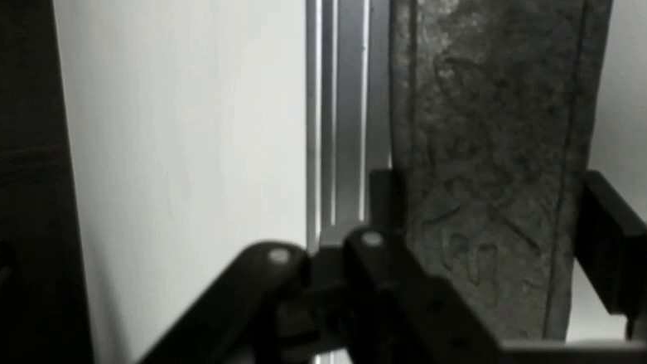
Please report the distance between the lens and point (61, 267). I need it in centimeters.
118.4 cm
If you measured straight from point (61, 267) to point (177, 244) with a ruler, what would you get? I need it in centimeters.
66.9 cm
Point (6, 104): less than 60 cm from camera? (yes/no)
No
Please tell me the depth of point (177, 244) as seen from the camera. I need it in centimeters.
61.6 cm
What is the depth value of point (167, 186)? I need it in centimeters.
61.2 cm
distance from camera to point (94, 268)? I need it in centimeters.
110.6 cm
